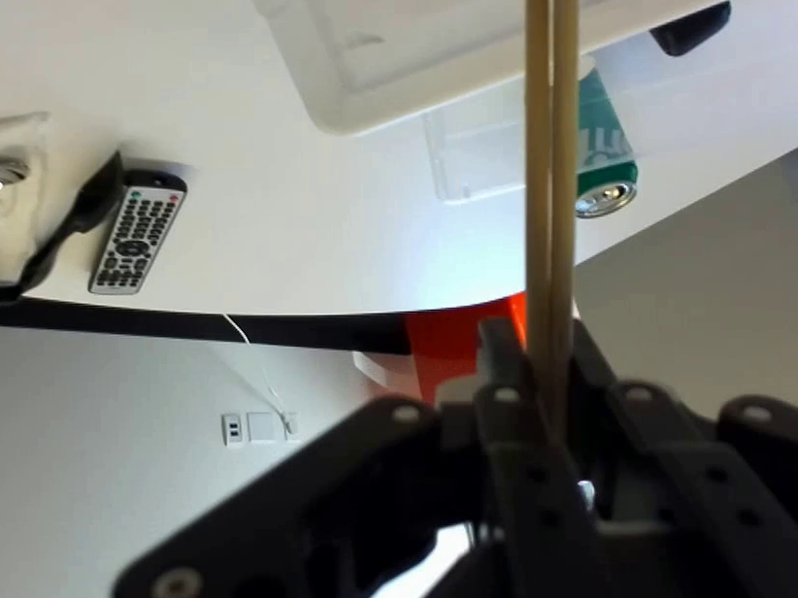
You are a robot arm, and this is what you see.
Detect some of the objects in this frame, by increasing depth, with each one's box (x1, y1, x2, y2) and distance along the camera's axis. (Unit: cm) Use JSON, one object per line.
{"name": "clear plastic container", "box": [423, 55, 634, 202], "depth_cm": 53.2}
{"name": "green soda can", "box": [575, 66, 638, 218], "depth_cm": 53.7}
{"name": "remote control", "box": [89, 170, 187, 295], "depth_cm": 60.0}
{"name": "wall socket", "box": [221, 414, 245, 448], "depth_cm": 268.4}

